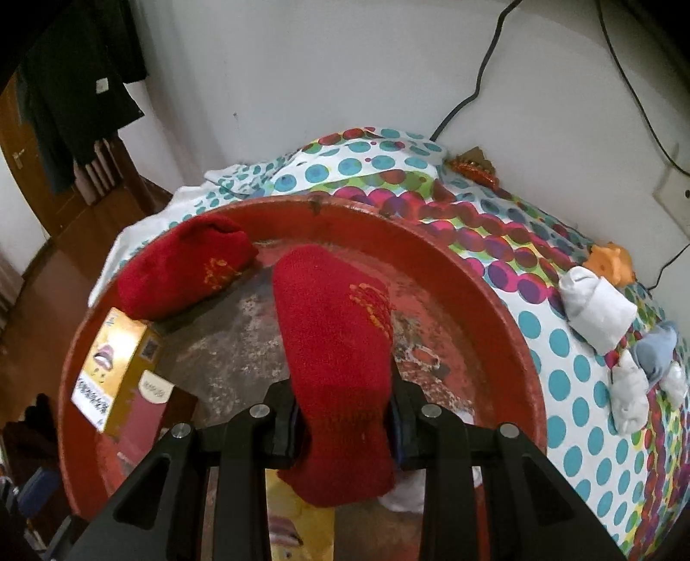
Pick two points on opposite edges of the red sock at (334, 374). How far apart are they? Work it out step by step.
Actual span ≈ 3.5 cm
Endpoints: (290, 376), (390, 373)
Apparent span = √((390 − 290)² + (376 − 373)²) = 100 px
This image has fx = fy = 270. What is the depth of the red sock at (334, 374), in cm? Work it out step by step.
Depth = focal length × actual span ÷ apparent span = 270 × 3.5 ÷ 100 = 9.4 cm
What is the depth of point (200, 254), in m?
0.16
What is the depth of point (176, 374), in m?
0.15
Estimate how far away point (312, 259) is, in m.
0.11
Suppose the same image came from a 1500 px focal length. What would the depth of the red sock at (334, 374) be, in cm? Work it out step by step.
Depth = focal length × actual span ÷ apparent span = 1500 × 3.5 ÷ 100 = 52.5 cm
